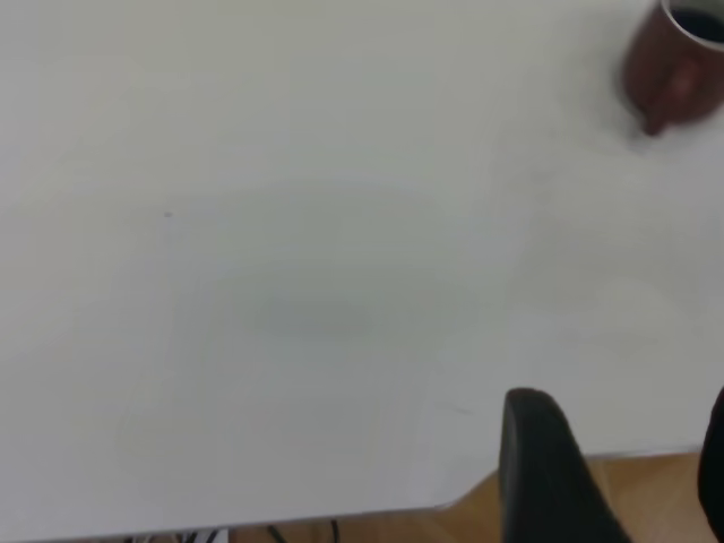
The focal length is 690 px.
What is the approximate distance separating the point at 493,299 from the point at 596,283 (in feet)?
0.261

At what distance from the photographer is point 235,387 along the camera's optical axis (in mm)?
486

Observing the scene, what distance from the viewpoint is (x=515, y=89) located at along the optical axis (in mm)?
600

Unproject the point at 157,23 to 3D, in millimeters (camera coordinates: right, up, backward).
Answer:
(-188, 228, -621)

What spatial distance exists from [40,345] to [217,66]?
27.5cm

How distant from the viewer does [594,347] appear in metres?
0.504

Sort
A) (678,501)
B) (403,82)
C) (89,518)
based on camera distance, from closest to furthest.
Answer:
(89,518)
(403,82)
(678,501)

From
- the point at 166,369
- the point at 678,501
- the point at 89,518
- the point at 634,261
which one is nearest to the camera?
the point at 89,518

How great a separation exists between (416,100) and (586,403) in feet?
0.935

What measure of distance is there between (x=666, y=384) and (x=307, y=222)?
28.9 cm

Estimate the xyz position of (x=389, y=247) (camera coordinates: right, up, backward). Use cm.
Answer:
(1.5, 2.5, -53.4)

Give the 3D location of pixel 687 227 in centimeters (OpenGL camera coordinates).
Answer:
(24.8, 4.1, -54.7)

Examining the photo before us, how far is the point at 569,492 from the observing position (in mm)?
88

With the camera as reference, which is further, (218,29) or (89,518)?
(218,29)

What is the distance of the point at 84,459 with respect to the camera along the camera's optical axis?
464mm

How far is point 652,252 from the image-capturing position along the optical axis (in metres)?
0.537

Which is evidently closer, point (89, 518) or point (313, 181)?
point (89, 518)

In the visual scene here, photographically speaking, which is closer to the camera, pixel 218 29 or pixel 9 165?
pixel 9 165

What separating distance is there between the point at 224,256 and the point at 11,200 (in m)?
0.173

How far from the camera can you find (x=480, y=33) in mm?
625

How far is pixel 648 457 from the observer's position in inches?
18.71

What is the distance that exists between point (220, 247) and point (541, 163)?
0.877 feet

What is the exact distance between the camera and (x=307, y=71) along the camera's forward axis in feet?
1.977
